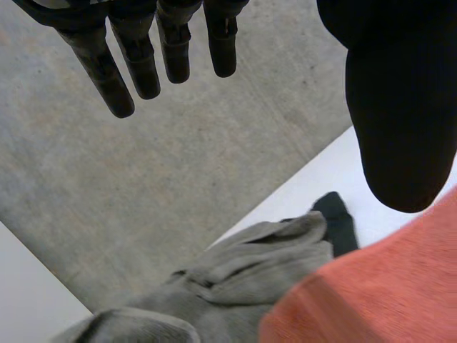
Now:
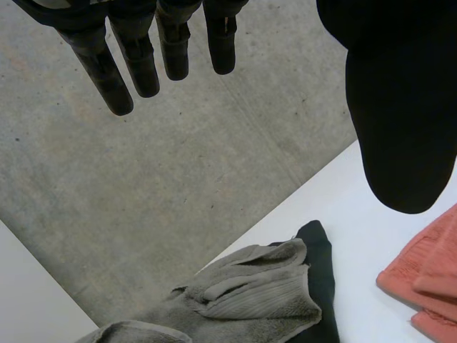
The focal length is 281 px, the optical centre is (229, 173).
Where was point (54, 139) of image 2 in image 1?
[37, 111]
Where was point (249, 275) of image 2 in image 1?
[260, 254]
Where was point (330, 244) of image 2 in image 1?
[352, 218]
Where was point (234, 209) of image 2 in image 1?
[238, 186]
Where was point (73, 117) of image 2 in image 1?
[58, 86]
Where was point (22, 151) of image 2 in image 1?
[1, 124]
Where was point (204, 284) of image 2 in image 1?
[208, 265]
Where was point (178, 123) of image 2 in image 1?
[174, 92]
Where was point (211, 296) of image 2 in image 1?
[216, 279]
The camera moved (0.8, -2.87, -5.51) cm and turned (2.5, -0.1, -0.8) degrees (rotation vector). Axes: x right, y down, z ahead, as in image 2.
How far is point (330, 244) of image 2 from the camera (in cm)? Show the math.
Match in image 1: (352, 218)
Lens distortion: small
Without the rotation = (352, 218) rotated by (-2.5, 0.1, 0.8) degrees = (353, 232)
Disparity in x = 353 − 330 = 23 px
Pixels from centre = 353 − 229 = 124 px
Depth = (focal length × move right − pixels from centre × move ahead) ÷ disparity = (281 × 0.8 − 124 × (-5.51)) ÷ 23 = (224.8 − (-683.24)) ÷ 23 = 908.04 ÷ 23 = 39.5 cm
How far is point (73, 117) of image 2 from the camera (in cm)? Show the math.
Match in image 1: (58, 86)
Lens distortion: small
Without the rotation = (58, 86) rotated by (-2.5, 0.1, 0.8) degrees = (62, 97)
Disparity in y = 97 − 117 = -20 px
Pixels from centre = 97 − 173 = -76 px
Depth = (focal length × move down − pixels from centre × move ahead) ÷ disparity = (281 × (-2.87) − (-76) × (-5.51)) ÷ (-20) = (-806.47 − 418.76) ÷ (-20) = -1225.23 ÷ (-20) = 61.3 cm
